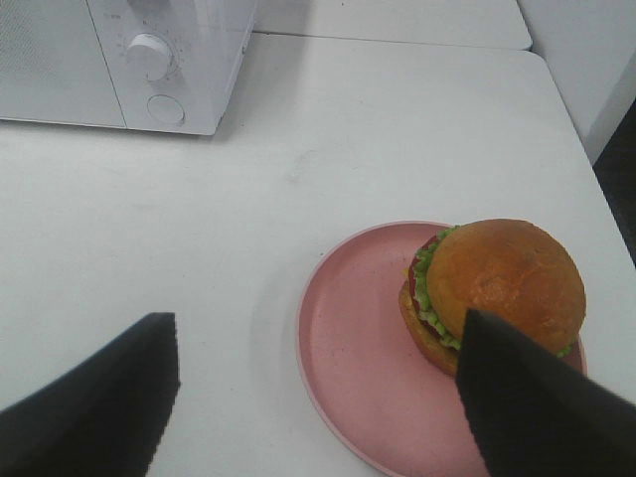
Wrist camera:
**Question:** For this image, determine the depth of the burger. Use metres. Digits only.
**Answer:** 0.30

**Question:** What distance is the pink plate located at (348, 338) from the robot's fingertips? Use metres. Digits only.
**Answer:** 0.27

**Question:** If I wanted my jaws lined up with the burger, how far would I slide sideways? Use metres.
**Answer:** right 0.11

